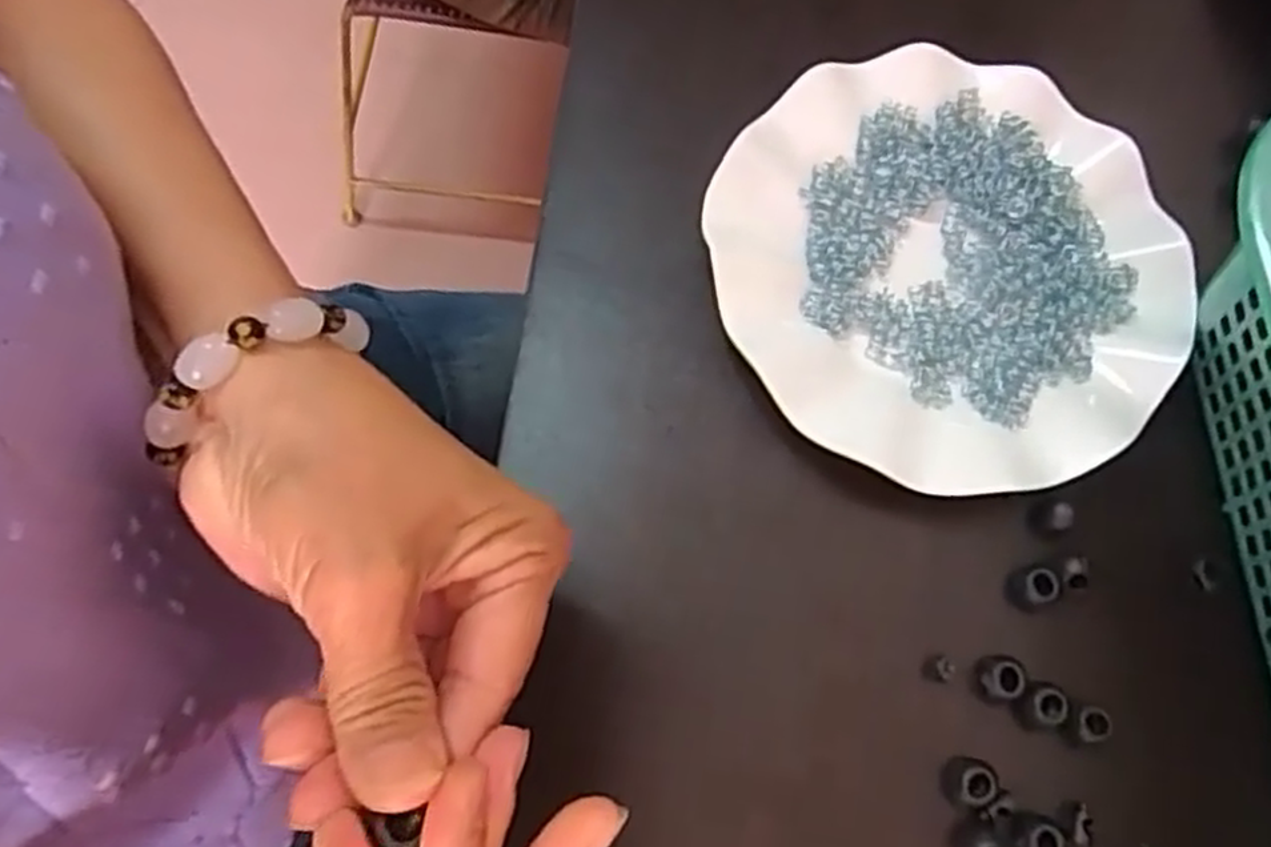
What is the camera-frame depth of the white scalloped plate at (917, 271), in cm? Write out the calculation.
Edge pixels: (709, 268), (1196, 268)
Physical size across the line of sight: about 19.3 cm
Size in pixels = 1196 - 709 = 487 px
Focal length: about 920 px
Distance from the camera = focal length * physical size / size in pixels = 920 * 19.3 / 487 = 36.5 cm
